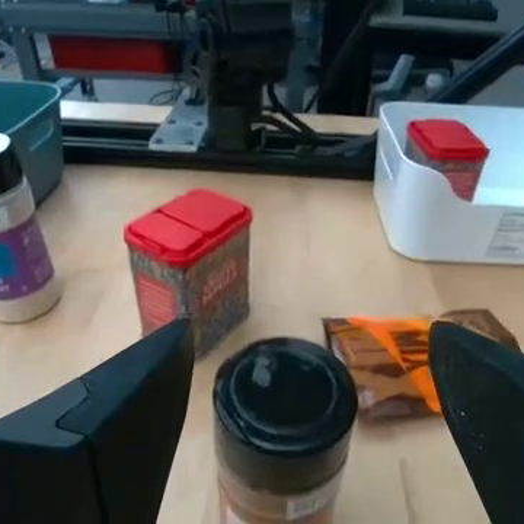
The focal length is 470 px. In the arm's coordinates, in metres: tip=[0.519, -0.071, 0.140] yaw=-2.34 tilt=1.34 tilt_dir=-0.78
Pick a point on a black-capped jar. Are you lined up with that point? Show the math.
Black-capped jar: pixel (283, 415)
Where the gripper would land if lowered vertically: (300, 443)
Gap right in the image: about -0.005 m
Gap up in the image: about 0.008 m
Image right, in the arm's axes = (cos(yaw), sin(yaw)) = (cos(-2.34), sin(-2.34)) = (-0.696, -0.718)
Image up, in the arm's axes = (-sin(yaw), cos(yaw)) = (0.718, -0.696)
Move = gap right * image right + gap up * image up = -0.005 * (-0.696, -0.718) + 0.008 * (0.718, -0.696) = (0.009, -0.002) m
Target = tip + move = (0.519, -0.071) + (0.009, -0.002) = (0.528, -0.073) m
Distance to move = sqrt(0.009^2 + (-0.002)^2) = 0.009 m
Lined up (within 0.02 m)? 0.009 < 0.02, so yes
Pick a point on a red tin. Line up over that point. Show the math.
Red tin: pixel (188, 270)
Where the gripper would land if lowered vertically: (300, 443)
Gap right in the image: about -0.050 m
Gap up in the image: about 0.119 m
Image right, in the arm's axes = (cos(yaw), sin(yaw)) = (cos(-2.34), sin(-2.34)) = (-0.696, -0.718)
Image up, in the arm's axes = (-sin(yaw), cos(yaw)) = (0.718, -0.696)
Move = gap right * image right + gap up * image up = -0.050 * (-0.696, -0.718) + 0.119 * (0.718, -0.696) = (0.120, -0.047) m
Target = tip + move = (0.519, -0.071) + (0.120, -0.047) = (0.639, -0.118) m
Distance to move = sqrt(0.120^2 + (-0.047)^2) = 0.129 m
Lined up before the move (within 0.02 m)? 0.129 >= 0.02, so no
